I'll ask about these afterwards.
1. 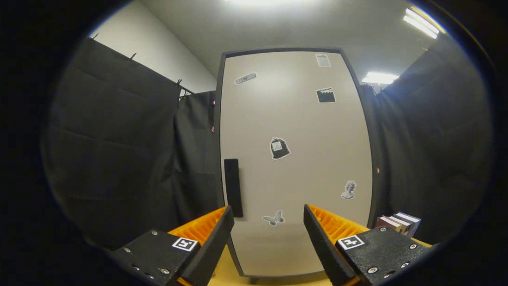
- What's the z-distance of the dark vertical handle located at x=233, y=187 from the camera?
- 0.283 m
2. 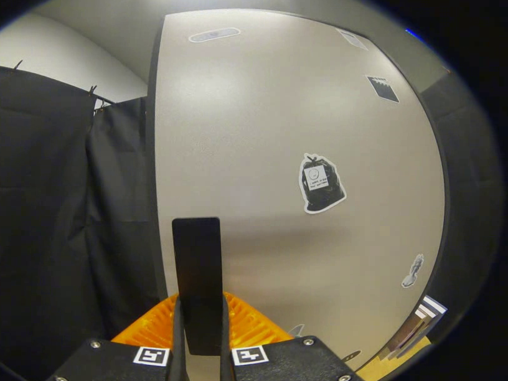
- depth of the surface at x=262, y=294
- 0.149 m
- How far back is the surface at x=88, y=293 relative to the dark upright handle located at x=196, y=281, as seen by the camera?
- 0.488 m
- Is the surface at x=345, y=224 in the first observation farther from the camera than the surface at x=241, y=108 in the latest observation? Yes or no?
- no
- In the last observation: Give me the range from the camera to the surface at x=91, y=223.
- 0.747 m
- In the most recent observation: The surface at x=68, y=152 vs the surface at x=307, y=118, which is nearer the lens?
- the surface at x=307, y=118
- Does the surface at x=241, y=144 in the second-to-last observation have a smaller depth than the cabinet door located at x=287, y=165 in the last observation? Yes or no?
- no
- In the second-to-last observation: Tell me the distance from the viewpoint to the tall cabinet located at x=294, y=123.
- 0.298 m
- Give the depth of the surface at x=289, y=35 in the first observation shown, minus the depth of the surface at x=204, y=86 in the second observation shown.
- 1.301 m
